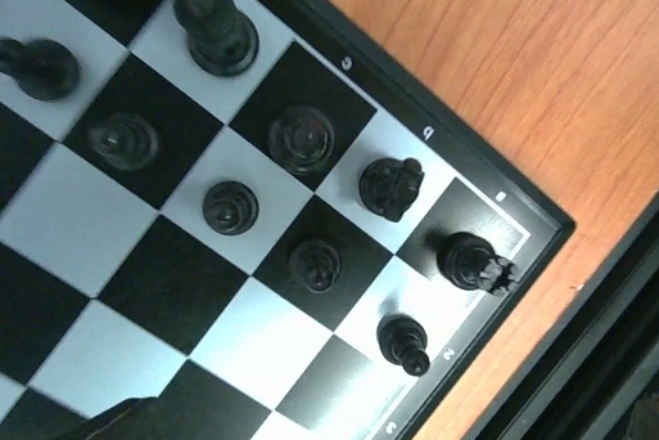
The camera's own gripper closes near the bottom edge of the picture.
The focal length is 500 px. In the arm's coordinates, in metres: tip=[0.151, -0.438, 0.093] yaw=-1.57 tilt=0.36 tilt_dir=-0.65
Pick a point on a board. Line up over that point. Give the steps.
Board: pixel (120, 297)
Spot straight below the gripper: (350, 324)
Offset right in the picture ≈ -0.067 m
Offset up in the picture ≈ 0.012 m
Picture right, in the arm's axes = (cos(yaw), sin(yaw)) = (cos(-1.57), sin(-1.57)) = (0.001, -1.000)
Picture up, in the arm's axes = (-sin(yaw), cos(yaw)) = (1.000, 0.001)
Move = offset right × picture right + offset up × picture up = -0.067 × (0.001, -1.000) + 0.012 × (1.000, 0.001) = (0.012, 0.067) m
Target = tip + move = (0.151, -0.438) + (0.012, 0.067) = (0.163, -0.371) m
Length of the move = √(0.012² + 0.067²) = 0.068 m
Lined up before the move (within 0.02 m)? 0.068 ≥ 0.02, so no
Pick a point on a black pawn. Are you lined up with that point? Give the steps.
Black pawn: pixel (402, 336)
Spot straight below the gripper: (350, 324)
Offset right in the picture ≈ 0.016 m
Offset up in the picture ≈ -0.002 m
Picture right, in the arm's axes = (cos(yaw), sin(yaw)) = (cos(-1.57), sin(-1.57)) = (0.001, -1.000)
Picture up, in the arm's axes = (-sin(yaw), cos(yaw)) = (1.000, 0.001)
Move = offset right × picture right + offset up × picture up = 0.016 × (0.001, -1.000) + (-0.002) × (1.000, 0.001) = (-0.002, -0.016) m
Target = tip + move = (0.151, -0.438) + (-0.002, -0.016) = (0.149, -0.454) m
Length of the move = √((-0.002)² + (-0.016)²) = 0.016 m
Lined up (within 0.02 m)? 0.016 < 0.02, so yes
